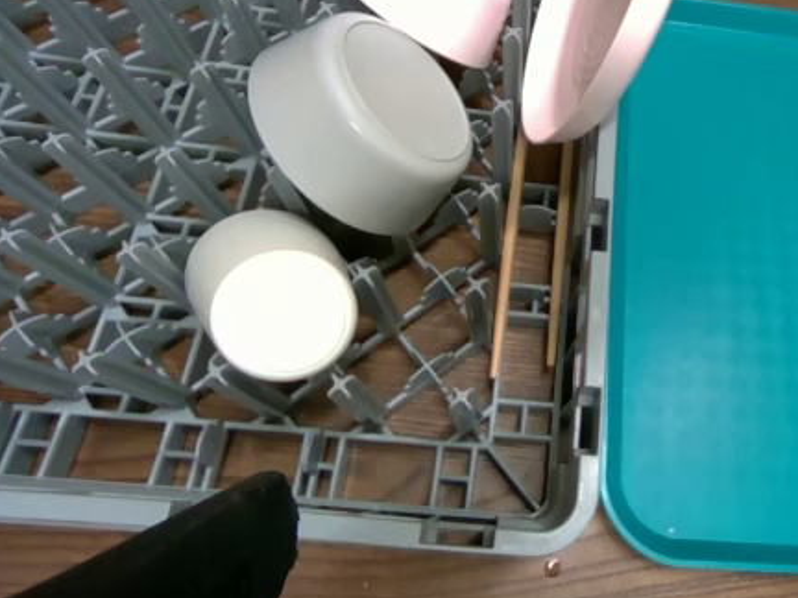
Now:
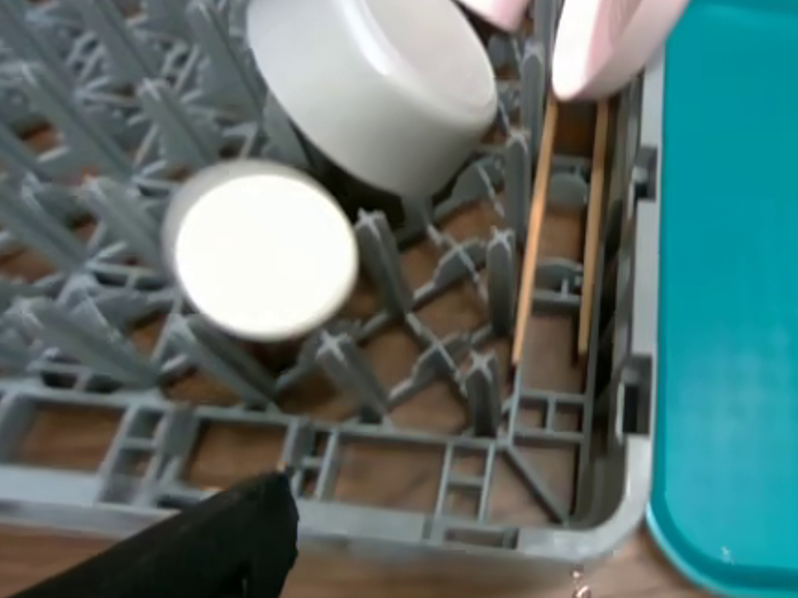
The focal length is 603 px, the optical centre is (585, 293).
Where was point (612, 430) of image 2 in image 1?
[571, 442]
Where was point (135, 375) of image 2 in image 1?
[169, 399]
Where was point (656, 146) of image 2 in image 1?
[608, 197]
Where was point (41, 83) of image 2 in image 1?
[67, 149]
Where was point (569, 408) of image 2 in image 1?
[540, 413]
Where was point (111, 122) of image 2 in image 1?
[120, 161]
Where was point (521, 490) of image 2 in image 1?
[501, 481]
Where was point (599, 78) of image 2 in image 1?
[562, 130]
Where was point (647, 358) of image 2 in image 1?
[597, 388]
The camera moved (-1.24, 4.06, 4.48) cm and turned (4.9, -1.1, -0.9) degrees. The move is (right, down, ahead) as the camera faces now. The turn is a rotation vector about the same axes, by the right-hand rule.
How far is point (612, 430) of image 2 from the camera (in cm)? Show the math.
In image 1: (571, 442)
Lens distortion: small
Without the rotation = (571, 442) rotated by (-4.9, 1.1, 0.9) degrees = (580, 498)
Parallax in y = 498 - 430 = 68 px
Pixels from centre = 498 - 293 = 205 px
Depth = (focal length × move down - pixels from centre × move ahead) / parallax = (603 × 4.06 - 205 × 4.48) / 68 = (2448.18 - 918.4) / 68 = 1529.78 / 68 = 22.5 cm
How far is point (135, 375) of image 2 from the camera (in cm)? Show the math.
In image 1: (169, 399)
Lens distortion: small
Without the rotation = (169, 399) rotated by (-4.9, 1.1, 0.9) degrees = (176, 445)
Parallax in y = 445 - 375 = 70 px
Pixels from centre = 445 - 293 = 152 px
Depth = (focal length × move down - pixels from centre × move ahead) / parallax = (603 × 4.06 - 152 × 4.48) / 70 = (2448.18 - 680.96) / 70 = 1767.22 / 70 = 25.2 cm
